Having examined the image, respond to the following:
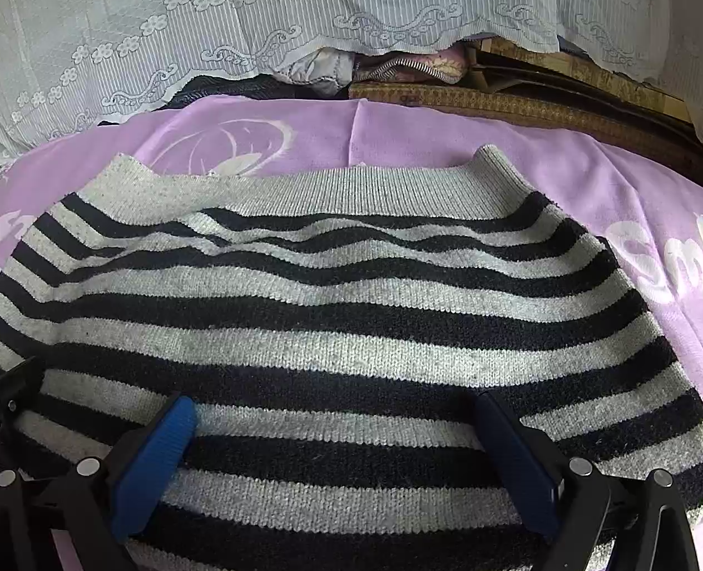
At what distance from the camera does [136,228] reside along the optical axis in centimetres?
21.0

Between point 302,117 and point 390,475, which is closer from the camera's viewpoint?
point 390,475

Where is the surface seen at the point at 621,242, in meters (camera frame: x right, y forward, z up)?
(0.188, 0.184, 0.032)

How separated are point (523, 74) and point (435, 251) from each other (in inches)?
16.62

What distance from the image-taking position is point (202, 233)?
175 mm

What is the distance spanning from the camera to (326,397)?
0.355ft

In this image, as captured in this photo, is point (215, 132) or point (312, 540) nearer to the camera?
point (312, 540)

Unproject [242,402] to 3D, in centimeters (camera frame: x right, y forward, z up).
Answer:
(-3.6, 10.6, -3.9)

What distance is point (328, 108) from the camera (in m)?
0.303

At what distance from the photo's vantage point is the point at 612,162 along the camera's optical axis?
227 millimetres

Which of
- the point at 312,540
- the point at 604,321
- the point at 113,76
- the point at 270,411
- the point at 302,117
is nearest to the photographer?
the point at 312,540

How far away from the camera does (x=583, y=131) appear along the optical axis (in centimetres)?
40.1

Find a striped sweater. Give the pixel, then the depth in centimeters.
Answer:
[323, 342], 12.1 centimeters

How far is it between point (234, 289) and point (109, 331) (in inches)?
2.47

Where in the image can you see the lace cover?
(222,3)

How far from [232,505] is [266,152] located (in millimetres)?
257

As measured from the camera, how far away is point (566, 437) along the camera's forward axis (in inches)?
3.74

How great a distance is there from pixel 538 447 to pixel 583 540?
0.112 ft

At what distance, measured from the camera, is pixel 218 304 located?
0.433 feet
